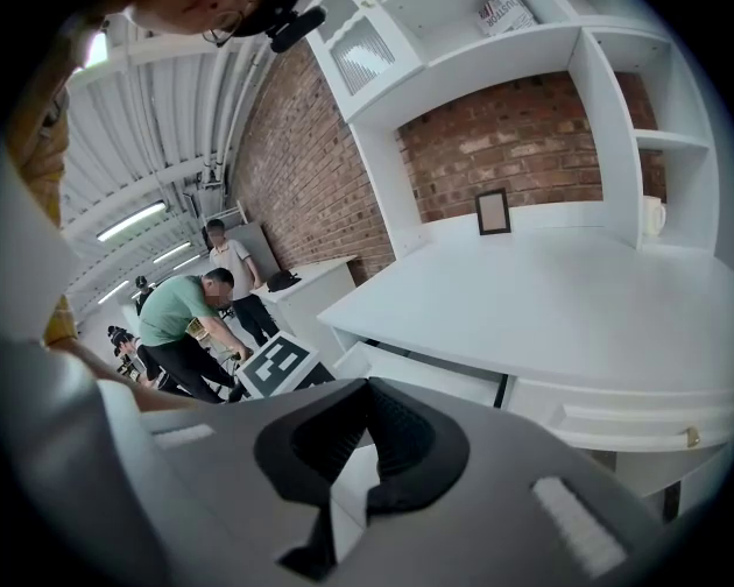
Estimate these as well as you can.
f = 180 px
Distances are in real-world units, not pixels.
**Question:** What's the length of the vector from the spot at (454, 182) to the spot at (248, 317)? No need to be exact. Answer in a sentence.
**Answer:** The straight-line distance between the spot at (454, 182) and the spot at (248, 317) is 2.2 m.

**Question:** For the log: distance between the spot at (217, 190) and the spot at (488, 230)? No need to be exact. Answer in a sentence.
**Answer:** The vector from the spot at (217, 190) to the spot at (488, 230) has a length of 4.1 m.

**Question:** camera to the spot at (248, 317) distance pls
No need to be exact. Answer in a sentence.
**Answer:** The spot at (248, 317) lies at roughly 1.8 m from the camera.

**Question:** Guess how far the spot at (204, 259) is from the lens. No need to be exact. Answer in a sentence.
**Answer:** The camera sees the spot at (204, 259) at a depth of 5.1 m.

